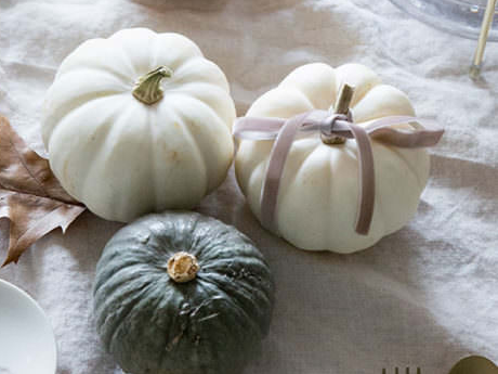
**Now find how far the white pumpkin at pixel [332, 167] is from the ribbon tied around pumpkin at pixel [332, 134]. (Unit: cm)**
It's about 1.6 centimeters.

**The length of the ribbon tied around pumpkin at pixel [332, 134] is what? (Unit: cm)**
I make the ribbon tied around pumpkin at pixel [332, 134] about 10.3 centimeters.

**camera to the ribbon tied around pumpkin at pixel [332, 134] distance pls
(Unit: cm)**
Around 96.3 centimeters.

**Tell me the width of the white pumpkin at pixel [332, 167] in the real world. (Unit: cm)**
Roughly 9.6 centimeters.

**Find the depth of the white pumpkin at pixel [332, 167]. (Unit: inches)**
About 37.8 inches from the camera.

